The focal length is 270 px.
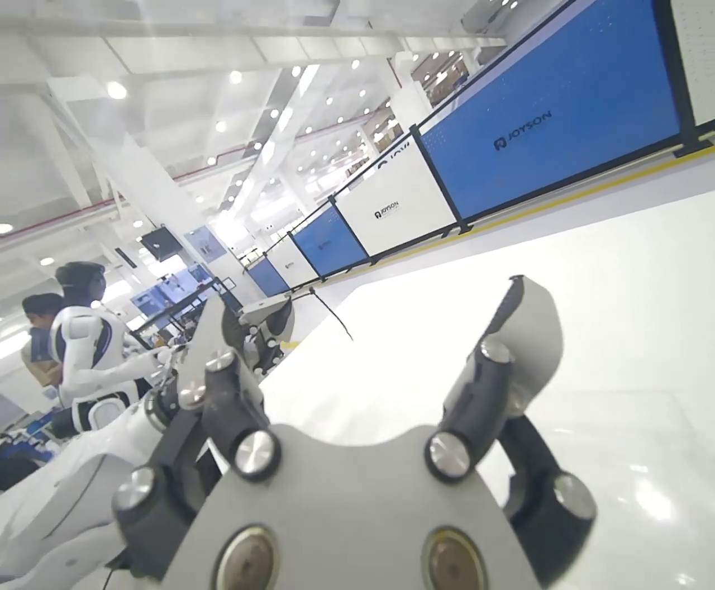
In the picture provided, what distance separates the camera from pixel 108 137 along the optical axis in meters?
3.40

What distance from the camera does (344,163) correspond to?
20.730 ft

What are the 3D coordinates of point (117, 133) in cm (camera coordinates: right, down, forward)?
(-342.2, -207.8, 345.9)

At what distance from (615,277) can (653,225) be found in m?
0.11

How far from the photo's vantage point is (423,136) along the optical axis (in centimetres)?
214.8

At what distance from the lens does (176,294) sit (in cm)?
361.5

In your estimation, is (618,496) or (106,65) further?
(106,65)

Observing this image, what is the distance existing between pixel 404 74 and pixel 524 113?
18.139 ft

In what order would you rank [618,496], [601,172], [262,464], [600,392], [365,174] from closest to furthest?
[262,464] < [618,496] < [600,392] < [601,172] < [365,174]

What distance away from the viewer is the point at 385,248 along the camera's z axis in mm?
3113

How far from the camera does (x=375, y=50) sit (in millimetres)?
5346

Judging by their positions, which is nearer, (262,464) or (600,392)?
(262,464)

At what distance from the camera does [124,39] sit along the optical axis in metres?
3.21

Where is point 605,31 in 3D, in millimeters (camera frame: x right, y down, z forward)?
(1315, -1356, 1349)

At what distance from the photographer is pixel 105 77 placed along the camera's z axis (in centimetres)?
314.4

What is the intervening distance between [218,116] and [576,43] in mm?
5364

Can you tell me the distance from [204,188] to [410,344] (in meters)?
6.56

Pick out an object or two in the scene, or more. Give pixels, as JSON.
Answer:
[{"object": "zip tie", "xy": [334, 313]}]
